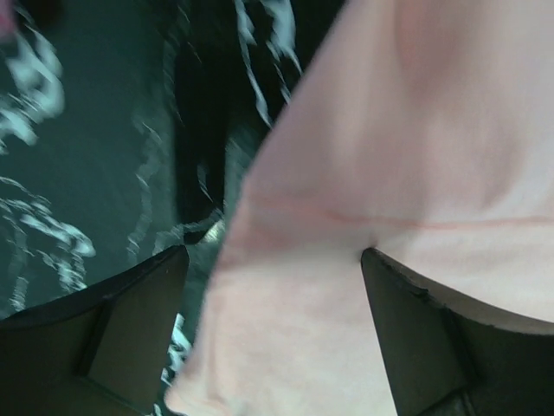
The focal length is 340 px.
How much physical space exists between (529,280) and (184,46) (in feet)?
0.597

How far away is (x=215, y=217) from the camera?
0.149m

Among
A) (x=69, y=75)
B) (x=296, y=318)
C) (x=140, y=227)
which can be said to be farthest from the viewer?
(x=296, y=318)

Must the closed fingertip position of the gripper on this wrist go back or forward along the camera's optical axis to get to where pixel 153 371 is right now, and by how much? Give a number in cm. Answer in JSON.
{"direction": "back", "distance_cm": 3.9}

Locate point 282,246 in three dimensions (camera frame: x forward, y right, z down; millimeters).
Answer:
(155, 2, 16)

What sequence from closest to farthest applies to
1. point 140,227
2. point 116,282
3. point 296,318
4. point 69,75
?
point 116,282, point 69,75, point 140,227, point 296,318

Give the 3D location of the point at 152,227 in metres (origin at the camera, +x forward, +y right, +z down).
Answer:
(0.153, -0.057, 0.007)

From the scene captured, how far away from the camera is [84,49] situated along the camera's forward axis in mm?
117

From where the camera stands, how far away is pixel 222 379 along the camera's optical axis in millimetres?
196

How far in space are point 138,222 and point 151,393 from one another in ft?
0.239

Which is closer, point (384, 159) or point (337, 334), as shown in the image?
point (384, 159)

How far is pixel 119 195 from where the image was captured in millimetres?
146

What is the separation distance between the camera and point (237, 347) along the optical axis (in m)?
0.186

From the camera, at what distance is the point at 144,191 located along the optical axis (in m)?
0.144

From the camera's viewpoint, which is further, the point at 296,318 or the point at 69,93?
the point at 296,318

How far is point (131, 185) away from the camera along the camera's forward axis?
5.62 inches

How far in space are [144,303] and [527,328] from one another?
95 mm

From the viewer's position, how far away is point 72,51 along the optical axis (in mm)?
118

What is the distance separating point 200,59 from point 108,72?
34 millimetres

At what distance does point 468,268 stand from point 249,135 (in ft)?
0.388

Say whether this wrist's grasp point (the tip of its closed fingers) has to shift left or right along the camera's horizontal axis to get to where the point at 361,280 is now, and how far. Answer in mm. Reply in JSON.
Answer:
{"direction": "right", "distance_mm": 42}

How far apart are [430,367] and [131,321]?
0.258ft

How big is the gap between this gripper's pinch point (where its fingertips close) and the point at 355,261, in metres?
0.038

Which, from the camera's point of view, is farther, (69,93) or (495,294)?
(495,294)

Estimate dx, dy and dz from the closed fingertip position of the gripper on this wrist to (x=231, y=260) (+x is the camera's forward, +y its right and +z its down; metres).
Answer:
(0.011, -0.020, 0.004)

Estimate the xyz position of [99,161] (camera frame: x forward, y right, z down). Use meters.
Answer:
(0.138, -0.074, -0.020)

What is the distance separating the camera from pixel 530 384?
54mm
